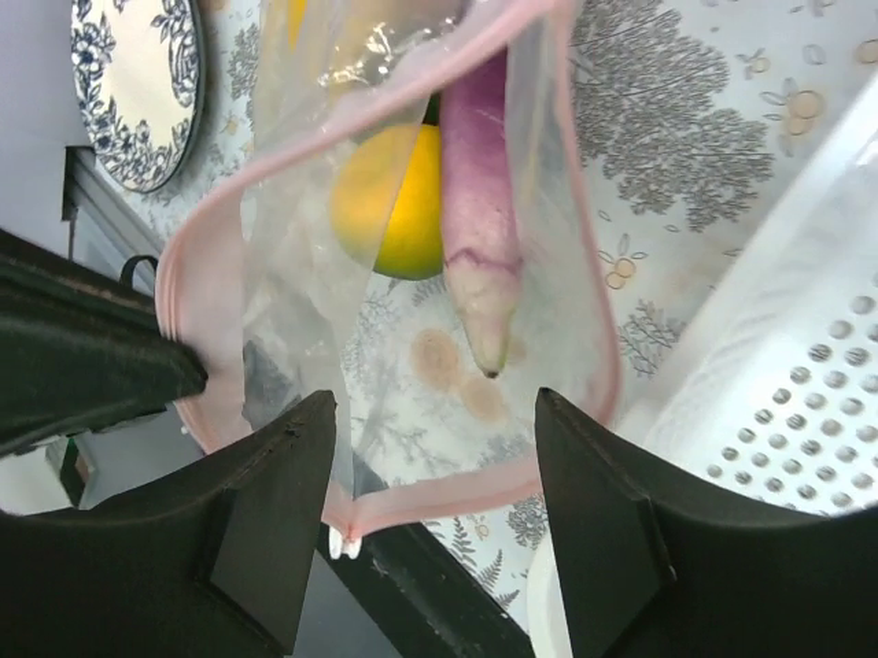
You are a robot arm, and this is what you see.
[request] how far left or right do the fingers have to go to be in line with the white perforated basket at (760, 405)
[reply] 143 millimetres to the right.
[request] Would moving the gripper 20 millimetres in its pointing direction leave it still before the white perforated basket at (760, 405)? True or false?
[reply] True.
